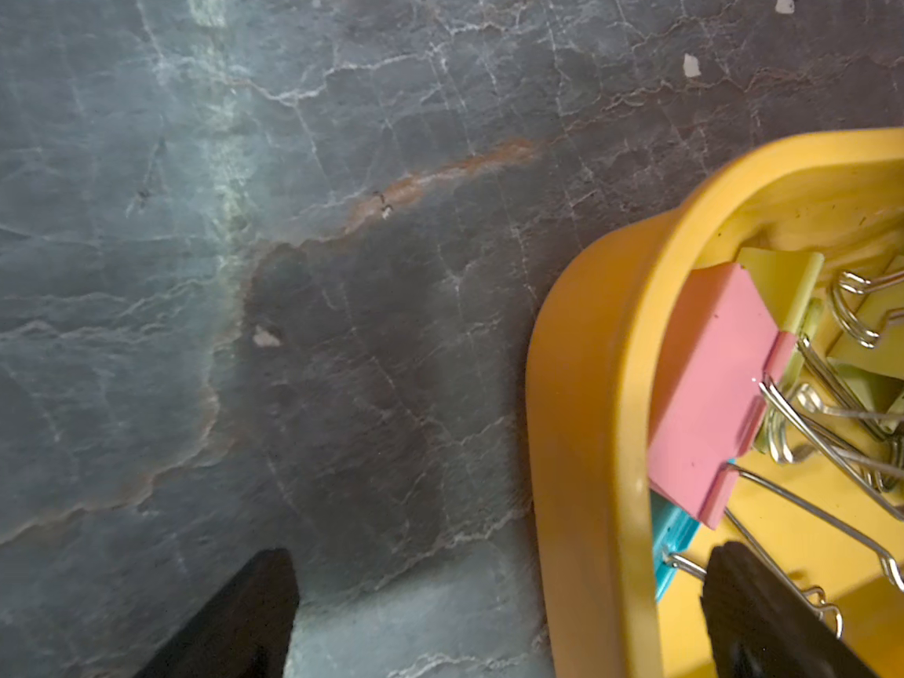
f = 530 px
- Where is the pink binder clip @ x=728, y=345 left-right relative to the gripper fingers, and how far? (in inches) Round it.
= 2 to the right
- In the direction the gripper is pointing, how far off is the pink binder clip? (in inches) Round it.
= 2
